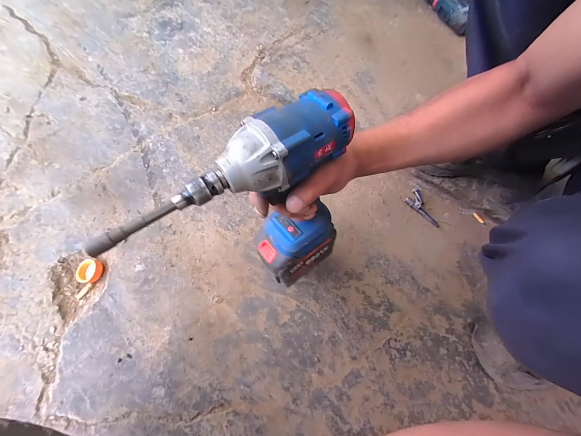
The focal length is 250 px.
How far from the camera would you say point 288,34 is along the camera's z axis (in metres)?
0.689

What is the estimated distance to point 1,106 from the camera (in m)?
0.595

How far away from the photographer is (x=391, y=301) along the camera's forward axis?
1.537 feet

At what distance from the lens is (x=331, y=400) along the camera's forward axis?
0.405m

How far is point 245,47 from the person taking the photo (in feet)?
2.238

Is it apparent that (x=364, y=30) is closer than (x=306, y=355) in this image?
No

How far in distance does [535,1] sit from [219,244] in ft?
1.778

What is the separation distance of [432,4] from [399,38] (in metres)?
0.152

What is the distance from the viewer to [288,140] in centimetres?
19.6

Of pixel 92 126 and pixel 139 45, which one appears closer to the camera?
pixel 92 126

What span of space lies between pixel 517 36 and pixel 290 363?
1.820 ft

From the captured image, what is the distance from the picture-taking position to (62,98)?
60.4 cm

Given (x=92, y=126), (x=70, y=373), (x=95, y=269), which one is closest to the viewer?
(x=70, y=373)

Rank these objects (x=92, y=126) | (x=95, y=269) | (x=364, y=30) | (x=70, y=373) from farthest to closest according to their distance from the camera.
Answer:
(x=364, y=30) > (x=92, y=126) > (x=95, y=269) > (x=70, y=373)

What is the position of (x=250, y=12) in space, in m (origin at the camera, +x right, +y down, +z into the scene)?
(-0.113, -0.584, 0.713)

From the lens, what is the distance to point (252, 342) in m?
0.433

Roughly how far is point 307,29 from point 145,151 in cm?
52.7

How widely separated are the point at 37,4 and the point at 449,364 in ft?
4.379

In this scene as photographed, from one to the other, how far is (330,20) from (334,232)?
2.071ft

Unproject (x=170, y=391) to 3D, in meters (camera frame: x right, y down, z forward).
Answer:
(-0.192, 0.276, 0.399)

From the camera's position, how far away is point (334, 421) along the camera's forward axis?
39.5cm

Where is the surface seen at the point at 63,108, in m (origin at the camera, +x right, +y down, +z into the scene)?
(-0.539, -0.262, 0.596)
